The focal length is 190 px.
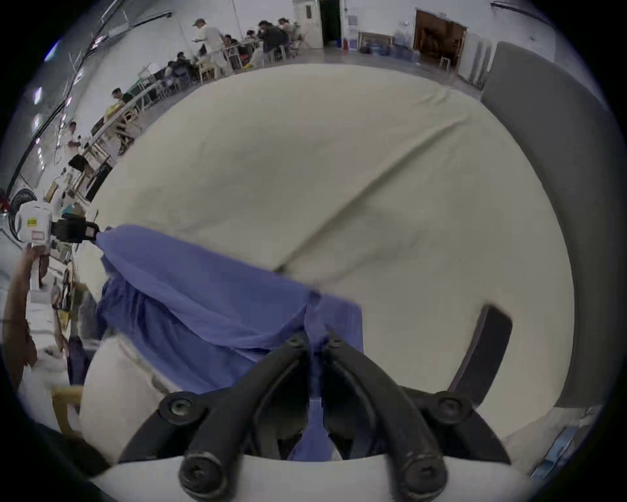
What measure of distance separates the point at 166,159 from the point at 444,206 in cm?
73.1

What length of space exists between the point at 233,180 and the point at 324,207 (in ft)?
0.631

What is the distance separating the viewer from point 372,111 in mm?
387

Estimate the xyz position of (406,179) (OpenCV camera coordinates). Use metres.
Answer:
(0.164, -0.127, 0.287)

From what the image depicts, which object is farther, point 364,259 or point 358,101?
point 358,101

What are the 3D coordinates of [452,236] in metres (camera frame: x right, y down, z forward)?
(0.227, -0.025, 0.248)

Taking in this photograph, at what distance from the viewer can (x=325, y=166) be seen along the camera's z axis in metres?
0.311

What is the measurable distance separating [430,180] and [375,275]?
0.700ft

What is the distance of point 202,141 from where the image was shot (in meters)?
0.415

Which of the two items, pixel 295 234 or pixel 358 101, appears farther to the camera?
pixel 358 101

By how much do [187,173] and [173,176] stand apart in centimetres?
5.8

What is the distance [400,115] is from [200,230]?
55.1 centimetres

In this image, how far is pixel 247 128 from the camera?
15.83 inches

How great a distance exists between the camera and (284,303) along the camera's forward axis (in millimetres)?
213

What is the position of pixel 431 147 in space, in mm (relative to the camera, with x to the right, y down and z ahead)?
(264, -231, 318)

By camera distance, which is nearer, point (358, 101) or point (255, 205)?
point (255, 205)

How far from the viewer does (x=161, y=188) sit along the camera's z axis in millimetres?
357

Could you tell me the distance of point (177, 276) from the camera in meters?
0.231

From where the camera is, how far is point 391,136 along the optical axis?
0.337 metres

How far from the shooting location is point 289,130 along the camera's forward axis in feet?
1.225

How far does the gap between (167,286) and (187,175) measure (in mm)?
281
